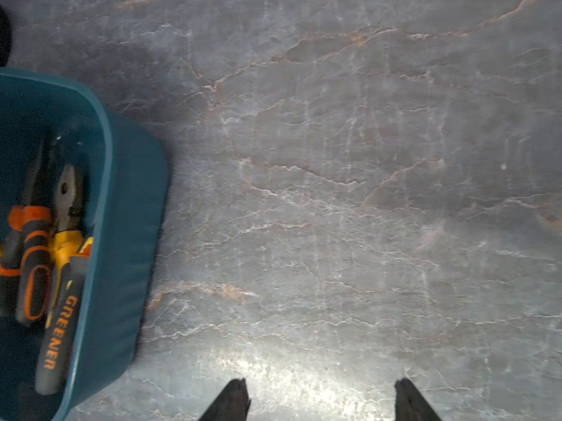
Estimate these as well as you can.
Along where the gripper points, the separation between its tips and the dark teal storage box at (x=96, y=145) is 8.2 in.
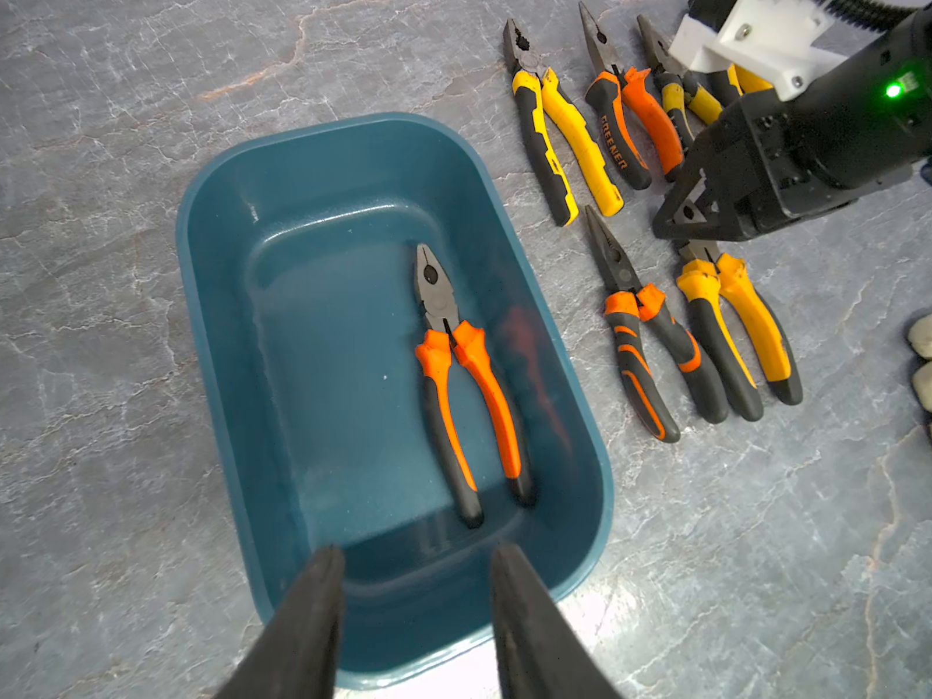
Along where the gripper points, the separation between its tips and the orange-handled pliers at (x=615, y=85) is 12.0 in.
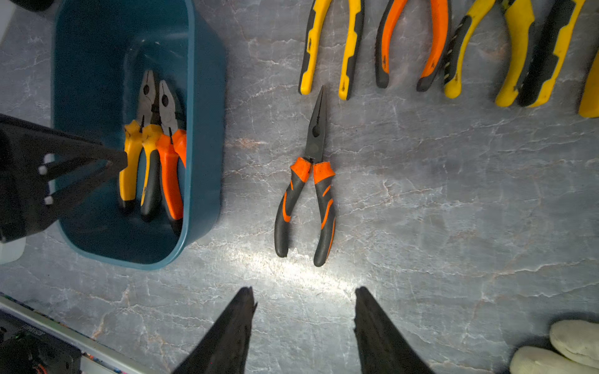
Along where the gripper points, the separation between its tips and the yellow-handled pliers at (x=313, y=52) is 6.5 in.
